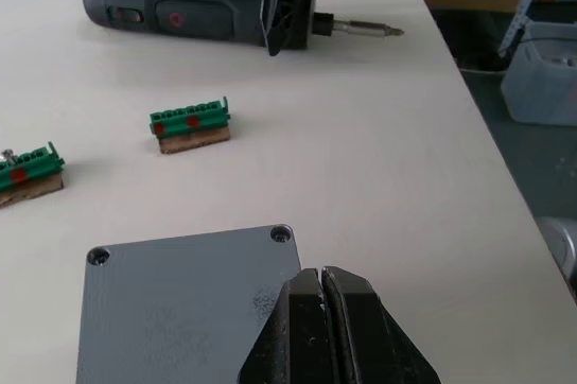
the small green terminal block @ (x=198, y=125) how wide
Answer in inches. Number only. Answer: 1.0
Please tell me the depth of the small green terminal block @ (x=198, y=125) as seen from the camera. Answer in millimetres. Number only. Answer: 255
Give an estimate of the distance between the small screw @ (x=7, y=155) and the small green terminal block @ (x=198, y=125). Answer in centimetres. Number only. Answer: 10.6
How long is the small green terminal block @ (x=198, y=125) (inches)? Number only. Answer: 1.8
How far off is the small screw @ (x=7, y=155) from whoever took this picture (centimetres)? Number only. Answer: 22.4
